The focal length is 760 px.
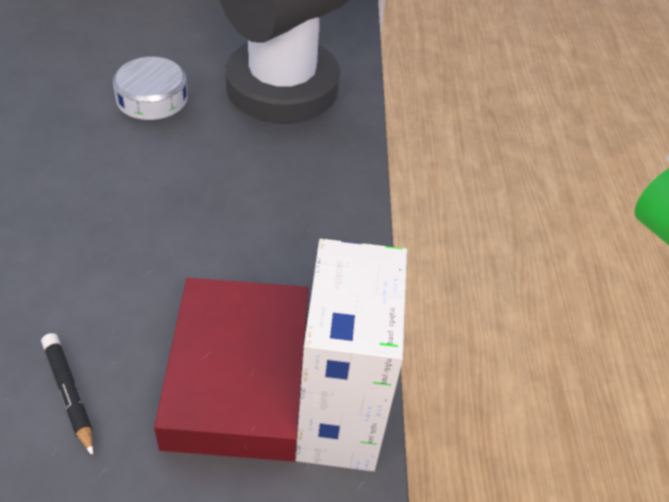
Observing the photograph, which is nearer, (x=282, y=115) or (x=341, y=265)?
(x=341, y=265)

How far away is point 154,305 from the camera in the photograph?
0.706 meters

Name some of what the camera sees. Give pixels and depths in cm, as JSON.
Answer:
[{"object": "can", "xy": [150, 88], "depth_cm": 86.4}, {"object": "box", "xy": [351, 353], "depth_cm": 49.1}, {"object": "marker", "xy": [68, 389], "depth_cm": 62.4}]

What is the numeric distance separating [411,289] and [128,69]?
1035 millimetres

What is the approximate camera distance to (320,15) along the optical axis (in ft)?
2.759

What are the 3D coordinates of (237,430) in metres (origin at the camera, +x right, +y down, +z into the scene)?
(-0.075, 0.139, 0.584)

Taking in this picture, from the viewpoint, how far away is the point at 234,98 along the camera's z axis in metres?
0.894

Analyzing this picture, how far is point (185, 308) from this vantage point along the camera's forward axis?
2.154ft

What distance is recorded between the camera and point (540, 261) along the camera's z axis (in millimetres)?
1868

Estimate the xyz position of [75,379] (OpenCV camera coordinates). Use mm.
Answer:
(-224, 111, 647)

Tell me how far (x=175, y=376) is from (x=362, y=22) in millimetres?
626

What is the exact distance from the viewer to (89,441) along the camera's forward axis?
1.968 feet

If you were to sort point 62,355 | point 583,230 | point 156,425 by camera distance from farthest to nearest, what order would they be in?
point 583,230
point 62,355
point 156,425

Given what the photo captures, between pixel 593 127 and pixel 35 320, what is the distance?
6.216ft

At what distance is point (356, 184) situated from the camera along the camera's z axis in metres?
0.833

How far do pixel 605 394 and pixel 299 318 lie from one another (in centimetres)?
116.9

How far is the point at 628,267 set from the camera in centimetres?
187.6

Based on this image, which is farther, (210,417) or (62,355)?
(62,355)
